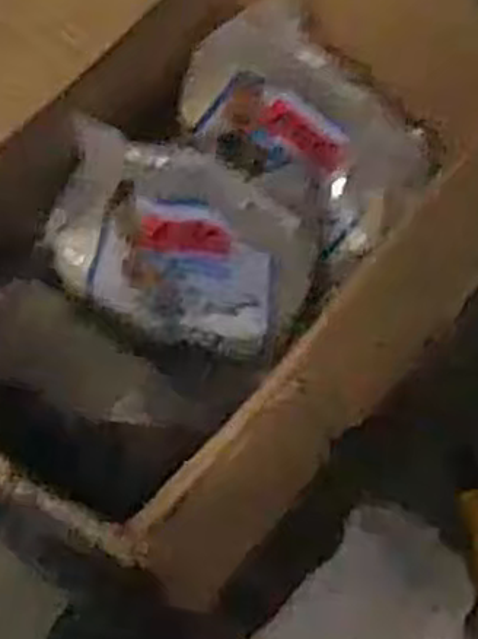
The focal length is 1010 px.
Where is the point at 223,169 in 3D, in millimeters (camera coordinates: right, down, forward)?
(-10, -92, 618)

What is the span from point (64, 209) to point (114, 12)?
15.0 centimetres

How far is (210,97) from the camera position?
687 millimetres

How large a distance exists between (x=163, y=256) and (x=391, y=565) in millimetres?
230

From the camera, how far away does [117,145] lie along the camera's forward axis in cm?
61.5

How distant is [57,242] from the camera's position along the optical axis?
0.681 m

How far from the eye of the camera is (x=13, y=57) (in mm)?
556

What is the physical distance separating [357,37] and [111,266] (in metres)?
0.229

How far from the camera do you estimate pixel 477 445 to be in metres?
0.838

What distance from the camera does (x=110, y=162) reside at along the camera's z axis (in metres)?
0.626

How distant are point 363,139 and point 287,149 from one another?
54 millimetres

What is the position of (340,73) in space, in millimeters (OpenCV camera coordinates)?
(66, -160, 652)

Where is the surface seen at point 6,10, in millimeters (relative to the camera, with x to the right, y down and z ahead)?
(-134, -178, 563)

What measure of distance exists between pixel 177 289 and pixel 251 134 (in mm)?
119

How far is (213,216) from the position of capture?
63.6cm

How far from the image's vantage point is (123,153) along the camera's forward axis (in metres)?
0.613

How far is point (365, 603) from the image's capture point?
0.568m

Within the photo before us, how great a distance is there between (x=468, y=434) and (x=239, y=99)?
33.7 cm
